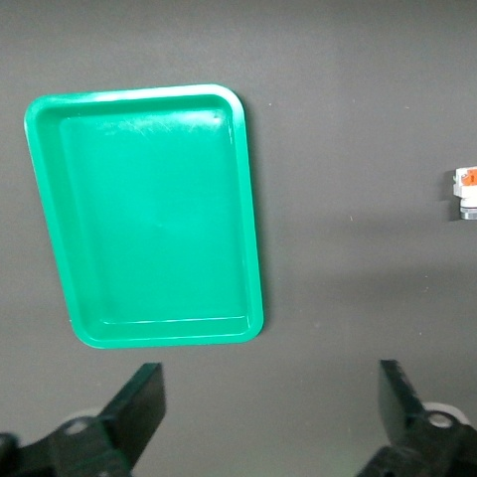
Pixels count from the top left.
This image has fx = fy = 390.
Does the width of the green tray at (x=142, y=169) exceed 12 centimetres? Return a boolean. true
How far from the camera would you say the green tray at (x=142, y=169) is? 49.3 centimetres
